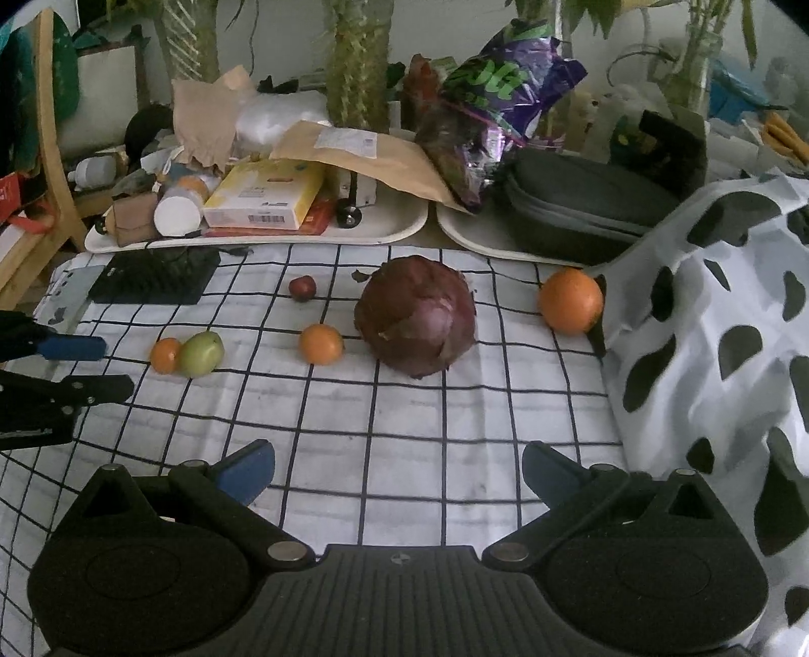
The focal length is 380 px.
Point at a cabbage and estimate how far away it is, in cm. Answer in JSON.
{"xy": [415, 316], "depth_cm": 21.2}
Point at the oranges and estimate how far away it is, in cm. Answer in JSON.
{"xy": [164, 355], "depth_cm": 24.2}
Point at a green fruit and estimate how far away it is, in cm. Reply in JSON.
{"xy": [201, 354], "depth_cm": 24.0}
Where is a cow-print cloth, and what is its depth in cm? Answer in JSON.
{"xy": [718, 323], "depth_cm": 19.7}
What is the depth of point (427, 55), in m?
0.641
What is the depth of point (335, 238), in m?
0.323
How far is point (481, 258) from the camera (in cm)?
33.6
